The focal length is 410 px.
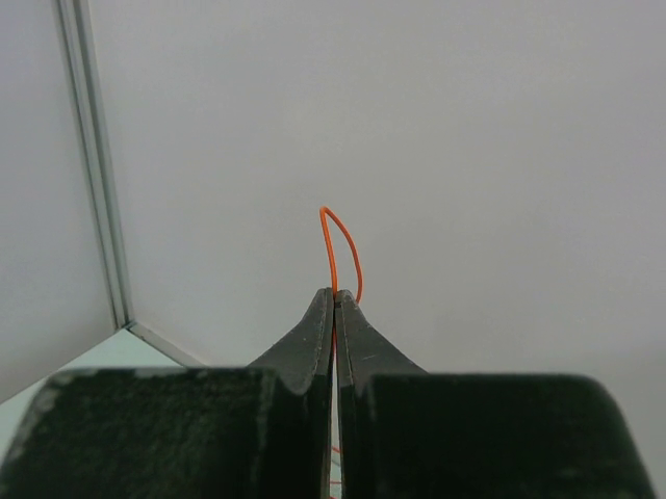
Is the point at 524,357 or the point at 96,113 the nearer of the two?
the point at 524,357

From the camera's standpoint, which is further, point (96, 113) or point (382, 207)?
point (96, 113)

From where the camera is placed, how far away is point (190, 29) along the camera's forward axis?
46.3cm

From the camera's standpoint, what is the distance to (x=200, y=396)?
3.3 cm

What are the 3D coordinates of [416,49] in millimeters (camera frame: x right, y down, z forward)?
(70, -179, 356)

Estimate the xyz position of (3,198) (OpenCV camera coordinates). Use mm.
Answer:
(-459, -74, 553)

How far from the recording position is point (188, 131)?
1.723ft

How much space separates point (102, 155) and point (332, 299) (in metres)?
0.638

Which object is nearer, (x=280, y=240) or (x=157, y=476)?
(x=157, y=476)

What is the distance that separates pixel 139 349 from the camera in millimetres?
744

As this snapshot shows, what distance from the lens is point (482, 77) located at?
0.339 metres

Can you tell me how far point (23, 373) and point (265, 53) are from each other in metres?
0.660

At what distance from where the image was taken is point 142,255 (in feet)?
2.299

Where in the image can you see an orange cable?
(331, 253)

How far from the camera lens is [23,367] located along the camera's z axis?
2.201 feet

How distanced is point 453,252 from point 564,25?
0.688ft

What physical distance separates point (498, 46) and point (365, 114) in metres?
0.131

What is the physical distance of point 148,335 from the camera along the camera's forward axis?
2.568 feet
